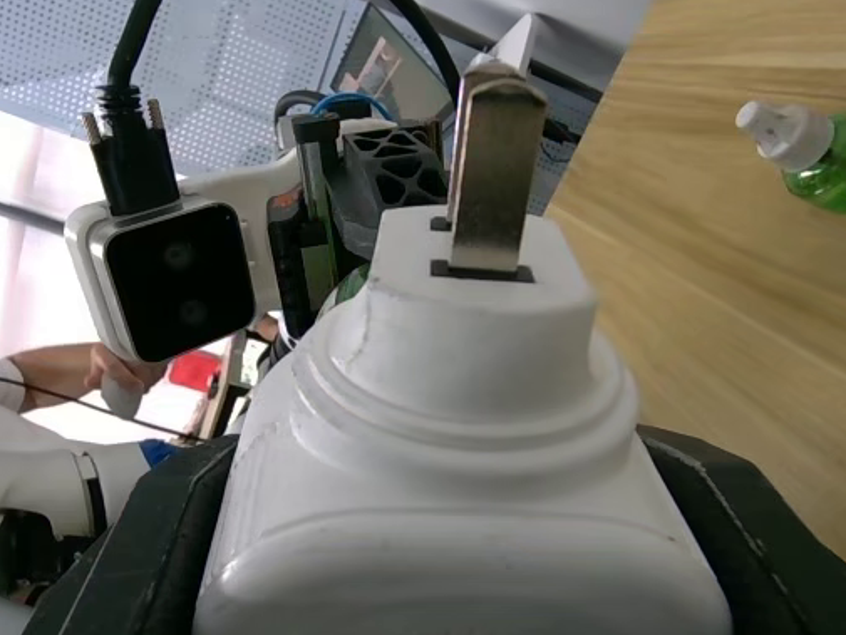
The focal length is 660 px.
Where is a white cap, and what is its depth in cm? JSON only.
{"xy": [794, 134], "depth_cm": 31.7}
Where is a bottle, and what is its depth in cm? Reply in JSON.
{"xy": [843, 160], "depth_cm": 32.4}
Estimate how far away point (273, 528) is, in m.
0.062
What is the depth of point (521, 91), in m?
0.062
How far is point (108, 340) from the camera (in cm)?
20.2
